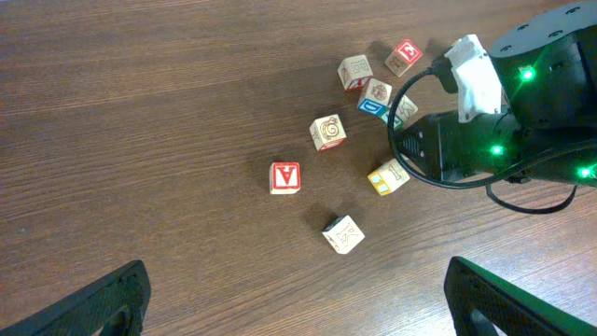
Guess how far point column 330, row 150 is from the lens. approximately 380 mm
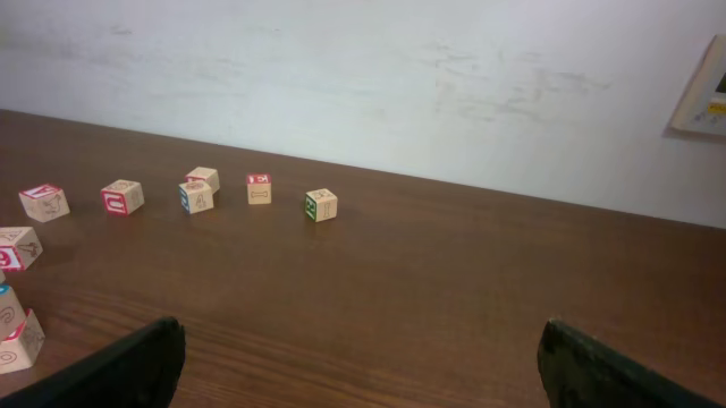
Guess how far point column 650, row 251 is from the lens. approximately 490 mm
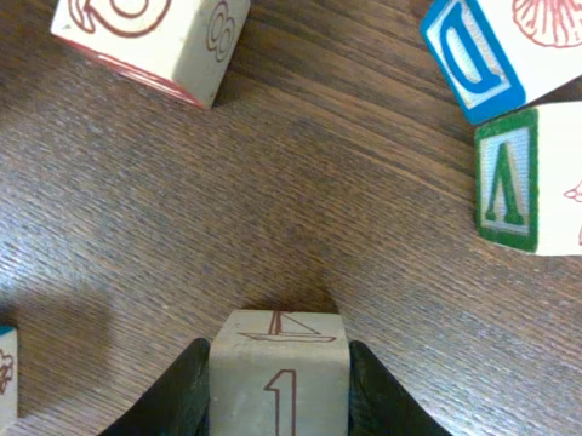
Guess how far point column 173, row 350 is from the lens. approximately 116 mm
